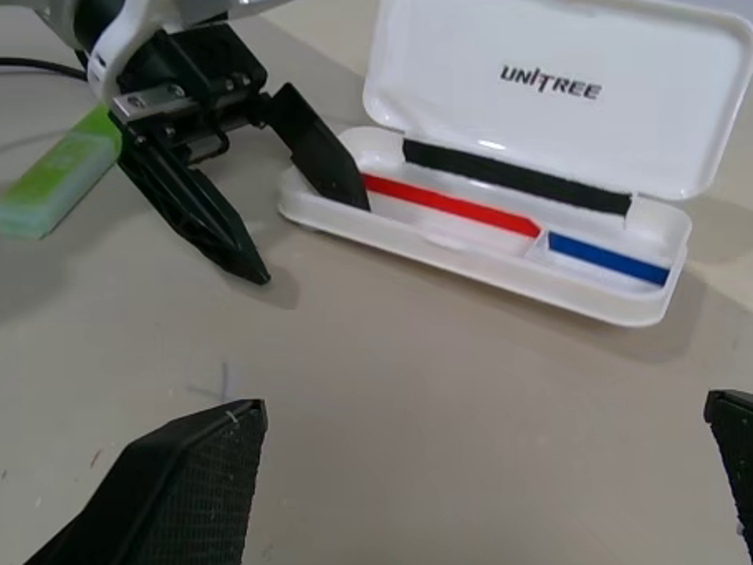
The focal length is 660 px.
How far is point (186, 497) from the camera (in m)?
0.072
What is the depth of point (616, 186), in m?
0.338
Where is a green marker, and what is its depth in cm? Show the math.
Location: (27, 212)
Endpoints: (41, 159), (80, 200)
Span in the image = √((80 − 41)² + (200 − 159)²) = 57 px
True span ≈ 2.7 cm
Depth = focal length × true span ÷ span in the image = 660 × 2.7 ÷ 57 = 31.3 cm
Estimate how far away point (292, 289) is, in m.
0.298
